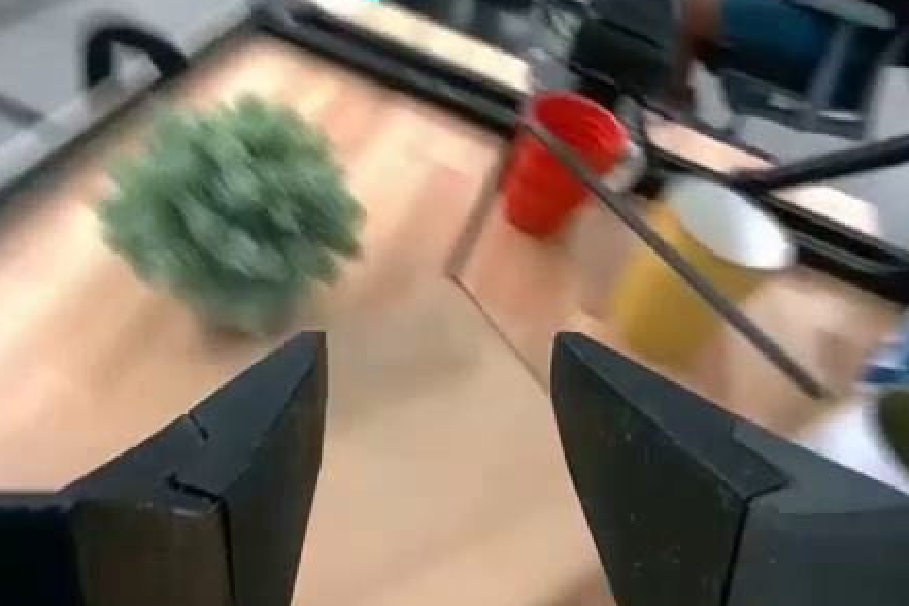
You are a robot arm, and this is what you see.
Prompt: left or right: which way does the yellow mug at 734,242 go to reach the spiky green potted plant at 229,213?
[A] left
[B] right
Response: A

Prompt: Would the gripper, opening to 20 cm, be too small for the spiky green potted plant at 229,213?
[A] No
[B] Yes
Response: A

